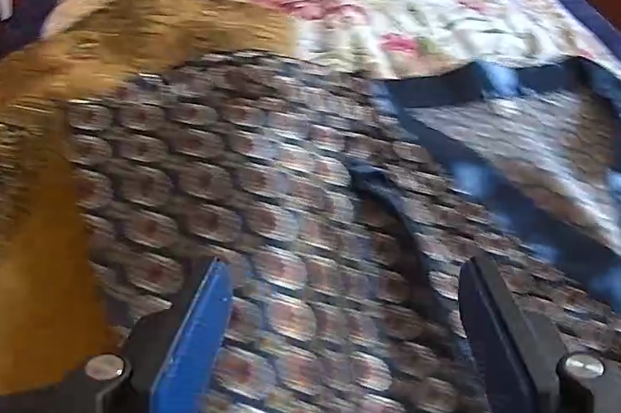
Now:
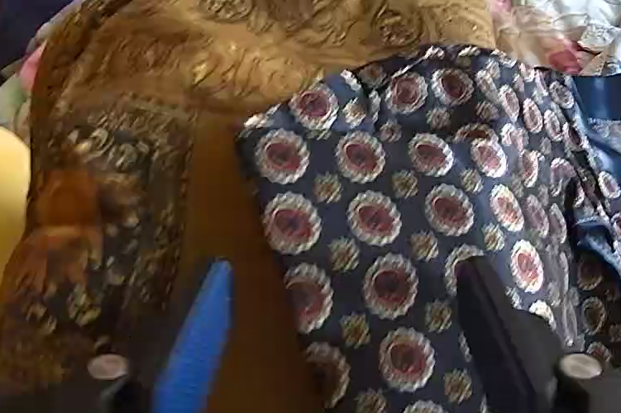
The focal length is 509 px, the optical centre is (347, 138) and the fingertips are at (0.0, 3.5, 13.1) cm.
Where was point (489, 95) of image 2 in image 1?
[262, 83]
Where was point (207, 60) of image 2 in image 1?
[66, 80]
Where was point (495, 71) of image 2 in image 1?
[271, 66]
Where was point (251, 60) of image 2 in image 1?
[97, 78]
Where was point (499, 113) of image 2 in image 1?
[273, 96]
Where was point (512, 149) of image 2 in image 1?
[287, 122]
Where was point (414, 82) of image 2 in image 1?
[189, 74]
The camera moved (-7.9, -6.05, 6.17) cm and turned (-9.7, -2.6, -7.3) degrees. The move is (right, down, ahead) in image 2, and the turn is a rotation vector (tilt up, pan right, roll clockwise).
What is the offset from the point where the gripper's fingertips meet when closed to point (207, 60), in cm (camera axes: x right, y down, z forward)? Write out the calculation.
Same point in image 1: (66, 80)
Lens distortion: too large to triangulate
Depth: about 16.8 cm
Right of the camera: about -4.8 cm
Down from the camera: about -2.6 cm
Offset = (right, down, depth) - fingertips = (-4.8, -2.6, 16.8) - (0.0, 3.5, 13.1) = (-4.8, -6.1, 3.7) cm
Would closing now pinch that exact spot? no
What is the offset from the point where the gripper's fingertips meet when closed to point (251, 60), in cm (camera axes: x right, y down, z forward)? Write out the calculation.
Same point in image 1: (97, 78)
Lens distortion: too large to triangulate
Depth: about 17.5 cm
Right of the camera = (x - centre x) * depth / focal length = (251 - 347) * 17.5 / 509 = -3.3 cm
Down from the camera = (y - centre y) * depth / focal length = (60 - 138) * 17.5 / 509 = -2.7 cm
Offset = (right, down, depth) - fingertips = (-3.3, -2.7, 17.5) - (0.0, 3.5, 13.1) = (-3.3, -6.2, 4.4) cm
Would closing now pinch that exact spot? no
